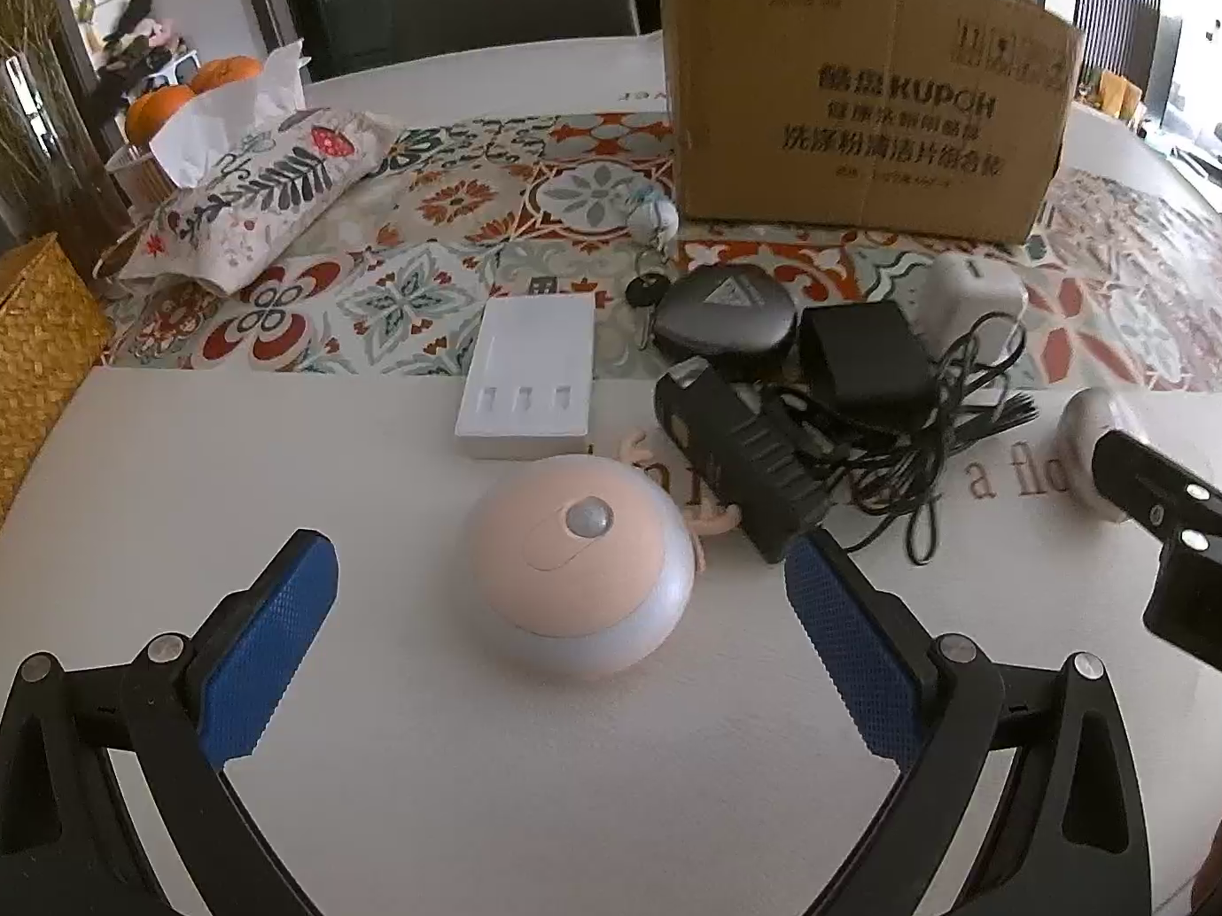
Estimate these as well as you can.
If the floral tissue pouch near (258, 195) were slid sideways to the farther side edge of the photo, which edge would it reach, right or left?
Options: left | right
right

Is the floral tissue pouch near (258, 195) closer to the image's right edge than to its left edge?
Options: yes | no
no

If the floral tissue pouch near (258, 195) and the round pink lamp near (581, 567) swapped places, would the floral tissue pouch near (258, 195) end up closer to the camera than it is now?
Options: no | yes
yes

